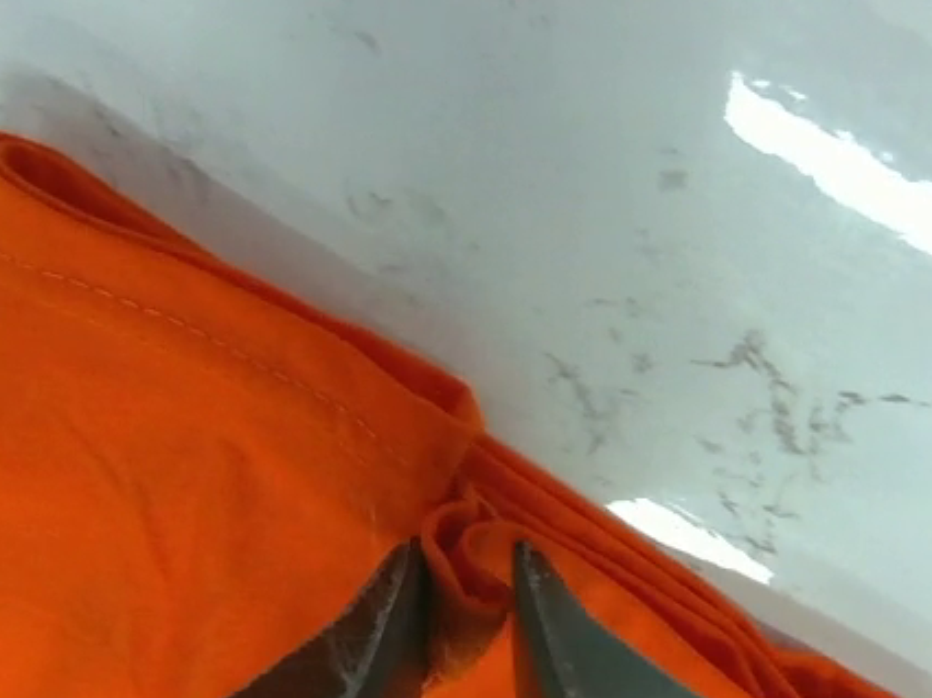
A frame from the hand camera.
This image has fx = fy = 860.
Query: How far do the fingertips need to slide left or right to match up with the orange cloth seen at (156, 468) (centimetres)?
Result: 5.8 centimetres left.
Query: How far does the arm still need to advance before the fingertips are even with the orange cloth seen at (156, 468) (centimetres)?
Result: Approximately 2.0 centimetres.
